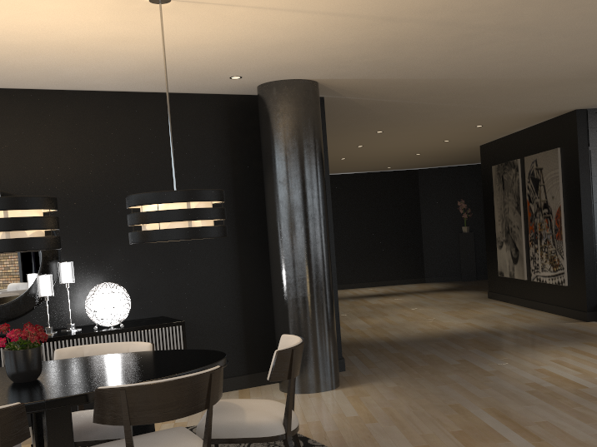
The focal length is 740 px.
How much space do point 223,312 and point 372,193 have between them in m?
11.1

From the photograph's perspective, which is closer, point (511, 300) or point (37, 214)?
point (37, 214)

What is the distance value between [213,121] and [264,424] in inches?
140

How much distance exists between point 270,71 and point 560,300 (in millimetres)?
6086

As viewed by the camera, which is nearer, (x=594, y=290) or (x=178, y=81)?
(x=178, y=81)

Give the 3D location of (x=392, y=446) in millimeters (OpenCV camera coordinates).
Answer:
(602, 1433, 4637)

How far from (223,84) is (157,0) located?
7.70 feet

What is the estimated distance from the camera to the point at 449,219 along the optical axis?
57.2ft

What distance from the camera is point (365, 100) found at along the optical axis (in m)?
7.71

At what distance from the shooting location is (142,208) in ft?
13.1

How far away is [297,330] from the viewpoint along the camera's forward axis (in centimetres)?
639

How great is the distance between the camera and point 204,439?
3.42 meters

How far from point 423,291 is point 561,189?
5781 millimetres

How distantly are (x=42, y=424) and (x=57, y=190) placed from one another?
2982mm

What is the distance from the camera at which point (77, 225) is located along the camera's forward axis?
20.3 feet

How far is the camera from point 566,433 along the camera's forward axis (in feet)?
15.2

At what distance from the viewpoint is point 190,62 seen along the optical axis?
5.56 metres

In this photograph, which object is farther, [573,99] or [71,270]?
[573,99]

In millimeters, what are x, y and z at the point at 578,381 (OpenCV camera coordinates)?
(2345, 1327, 6061)

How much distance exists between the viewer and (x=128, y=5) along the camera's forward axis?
417 centimetres

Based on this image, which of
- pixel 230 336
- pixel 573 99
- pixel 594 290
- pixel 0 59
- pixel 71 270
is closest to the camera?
pixel 0 59

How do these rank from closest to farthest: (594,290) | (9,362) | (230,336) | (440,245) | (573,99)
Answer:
1. (9,362)
2. (230,336)
3. (573,99)
4. (594,290)
5. (440,245)

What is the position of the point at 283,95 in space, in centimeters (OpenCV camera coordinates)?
(-13, -110, 641)
